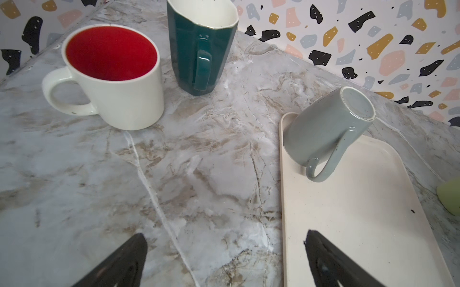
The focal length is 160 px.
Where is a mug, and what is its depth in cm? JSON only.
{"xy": [329, 124], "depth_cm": 20.0}
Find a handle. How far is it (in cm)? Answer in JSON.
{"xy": [60, 76], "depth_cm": 15.0}
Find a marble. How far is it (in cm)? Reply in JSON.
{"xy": [181, 180], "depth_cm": 20.5}
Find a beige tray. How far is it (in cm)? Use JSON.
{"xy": [358, 207], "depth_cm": 25.6}
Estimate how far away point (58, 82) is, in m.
0.151
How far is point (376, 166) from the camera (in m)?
0.308
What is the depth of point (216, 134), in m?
0.248
